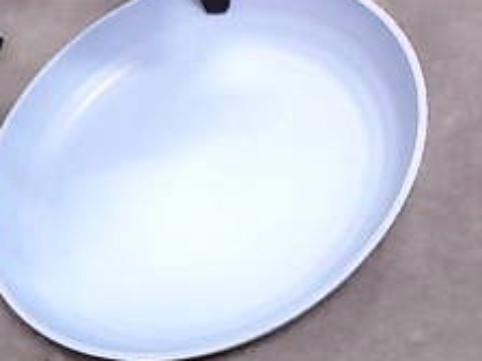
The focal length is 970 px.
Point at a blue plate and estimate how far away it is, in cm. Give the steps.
Location: (199, 170)
Opposite edges: (21, 316), (385, 13)
Size in the image = √((385 - 21)² + (316 - 13)²) = 474 px
Physical size ≈ 19.6 cm
Distance = focal length · physical size / size in the image = 970 · 19.6 / 474 = 40.1 cm
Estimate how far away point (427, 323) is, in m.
0.359
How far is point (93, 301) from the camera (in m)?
0.420
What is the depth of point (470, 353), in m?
0.347
